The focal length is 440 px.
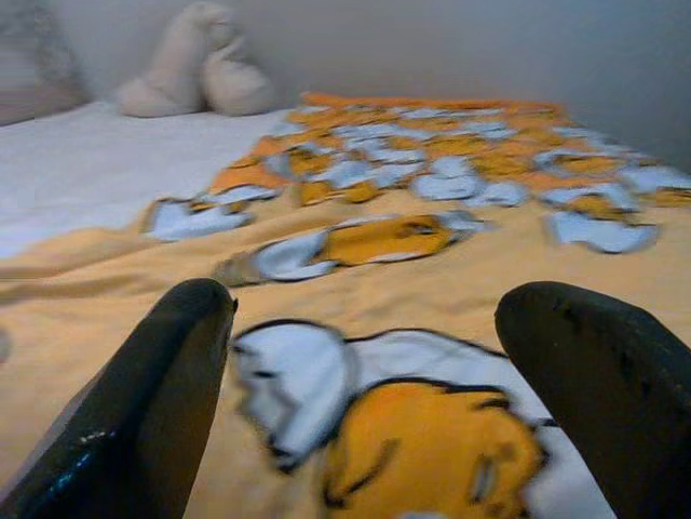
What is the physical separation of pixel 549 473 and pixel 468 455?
52 millimetres

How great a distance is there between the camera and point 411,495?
0.29 m

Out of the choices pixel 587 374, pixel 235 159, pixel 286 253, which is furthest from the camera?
pixel 235 159

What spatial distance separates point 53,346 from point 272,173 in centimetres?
44.9

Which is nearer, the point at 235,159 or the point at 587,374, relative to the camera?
the point at 587,374

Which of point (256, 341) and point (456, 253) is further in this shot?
point (456, 253)

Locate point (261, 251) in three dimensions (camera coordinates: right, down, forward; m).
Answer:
(-0.086, -0.004, 0.455)

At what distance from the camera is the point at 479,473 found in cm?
29.2

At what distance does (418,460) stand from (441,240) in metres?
0.25

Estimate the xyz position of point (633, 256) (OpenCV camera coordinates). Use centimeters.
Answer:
(30.8, 0.2, 46.7)

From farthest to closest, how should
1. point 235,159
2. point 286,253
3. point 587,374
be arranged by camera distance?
point 235,159 > point 286,253 > point 587,374

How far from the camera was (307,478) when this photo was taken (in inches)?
11.78

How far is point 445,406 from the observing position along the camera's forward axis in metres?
0.32

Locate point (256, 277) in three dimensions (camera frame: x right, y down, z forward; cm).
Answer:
(-8.7, 2.2, 43.0)

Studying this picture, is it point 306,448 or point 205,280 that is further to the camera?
point 306,448

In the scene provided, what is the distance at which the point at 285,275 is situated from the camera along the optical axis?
432 mm

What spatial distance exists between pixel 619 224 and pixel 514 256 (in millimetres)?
172

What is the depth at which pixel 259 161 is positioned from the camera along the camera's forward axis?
79.1cm

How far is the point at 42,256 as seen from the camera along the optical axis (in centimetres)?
44.7

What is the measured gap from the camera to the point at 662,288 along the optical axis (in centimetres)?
41.8

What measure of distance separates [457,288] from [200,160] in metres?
0.64

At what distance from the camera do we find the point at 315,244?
468 mm

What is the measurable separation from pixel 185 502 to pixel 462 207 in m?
0.57
